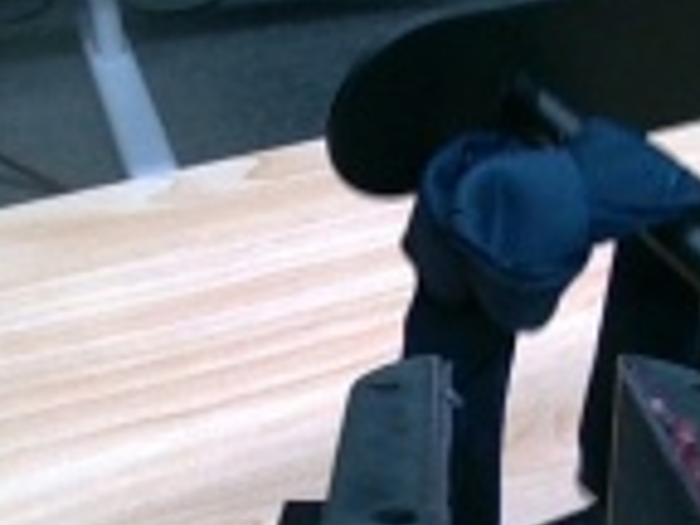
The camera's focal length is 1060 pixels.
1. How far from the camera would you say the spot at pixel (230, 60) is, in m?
1.698
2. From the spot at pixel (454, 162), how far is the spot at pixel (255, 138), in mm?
1455
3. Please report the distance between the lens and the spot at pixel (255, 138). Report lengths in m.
1.547
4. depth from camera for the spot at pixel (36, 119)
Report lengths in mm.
1574
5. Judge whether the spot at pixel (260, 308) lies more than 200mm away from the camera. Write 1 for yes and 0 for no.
1
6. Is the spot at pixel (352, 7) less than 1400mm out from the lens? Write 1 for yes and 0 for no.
0
